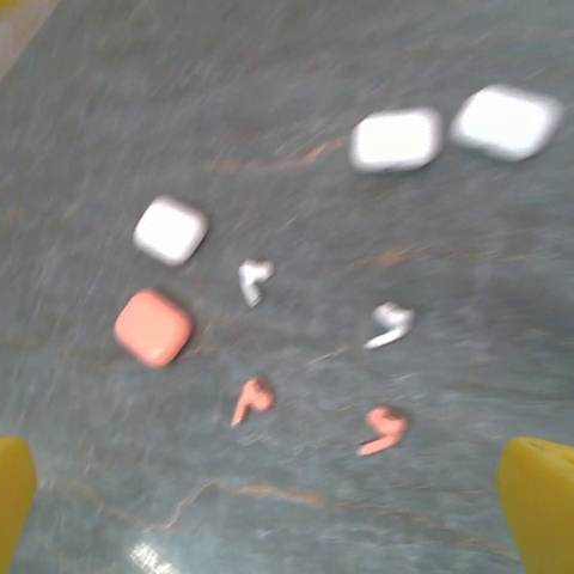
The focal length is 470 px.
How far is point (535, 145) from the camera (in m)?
0.309
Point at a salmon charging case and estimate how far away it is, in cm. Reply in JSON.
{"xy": [152, 327], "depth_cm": 35.1}
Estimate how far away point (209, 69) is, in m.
0.463
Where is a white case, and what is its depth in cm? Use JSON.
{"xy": [171, 231], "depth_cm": 37.6}
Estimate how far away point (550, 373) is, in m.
0.270
